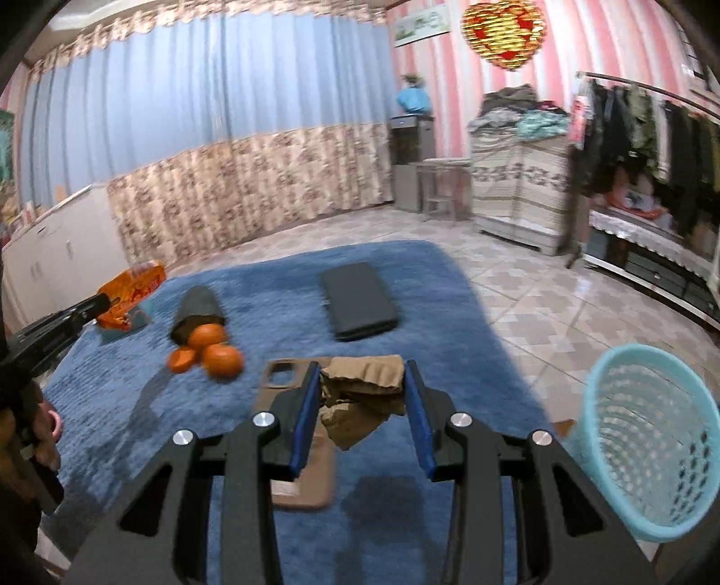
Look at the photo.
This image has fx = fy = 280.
- Locate a crumpled brown cardboard scrap with one point. It may not be in the frame, in which case answer 'skip'.
- (362,387)
- Give a pixel on a dark bag, and its distance along the optical axis in metres. It may not be in the frame, in which case answer 'skip'.
- (197,308), 0.31 m
